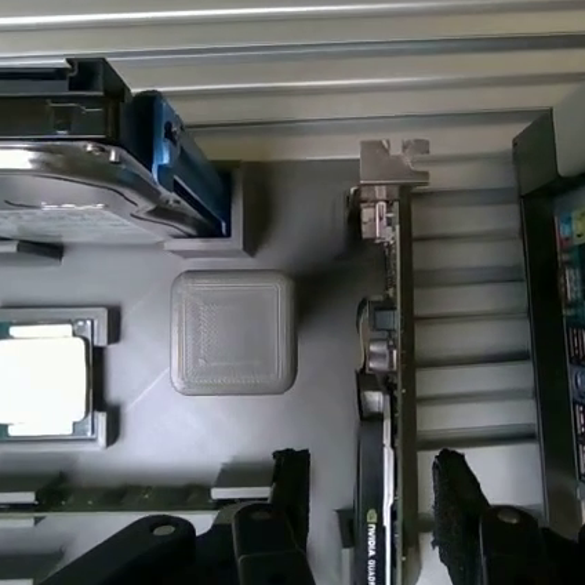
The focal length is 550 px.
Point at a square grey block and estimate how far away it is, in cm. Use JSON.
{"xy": [235, 334], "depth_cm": 12.2}
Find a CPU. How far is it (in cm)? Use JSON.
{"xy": [43, 384], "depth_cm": 24.3}
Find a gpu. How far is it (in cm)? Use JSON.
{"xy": [387, 338], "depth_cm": 19.0}
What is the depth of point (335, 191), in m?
0.270
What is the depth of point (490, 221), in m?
0.276
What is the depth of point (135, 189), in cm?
14.3
